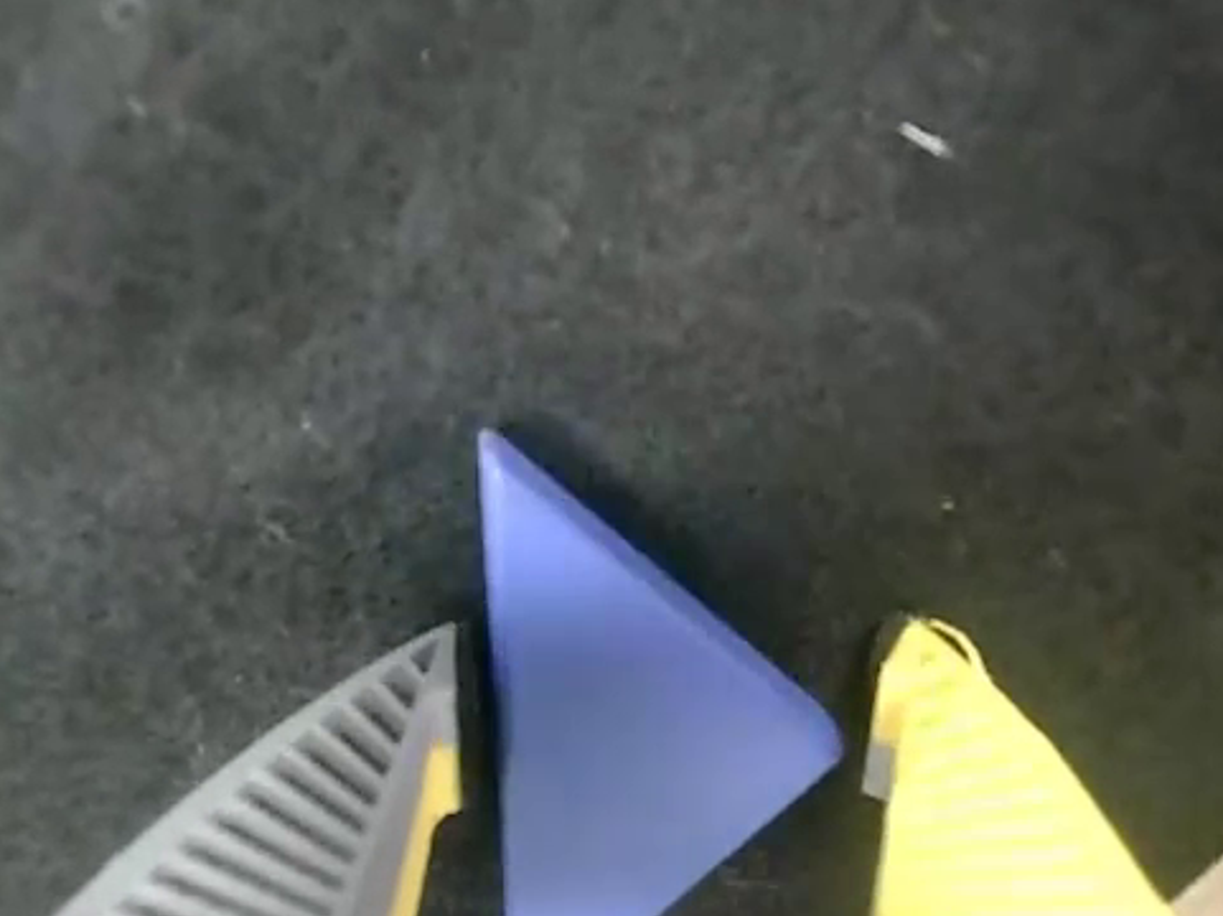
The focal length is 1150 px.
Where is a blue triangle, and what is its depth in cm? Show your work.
Pixel: (657, 741)
Edges: (502, 729), (822, 710)
Apparent size = √((822 - 502)² + (729 - 710)²) = 321 px
Real size ≈ 3.0 cm
Depth = focal length · real size / apparent size = 1150 · 3.0 / 321 = 10.7 cm
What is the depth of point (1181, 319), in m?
0.104
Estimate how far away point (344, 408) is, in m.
0.104
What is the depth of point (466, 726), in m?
0.110
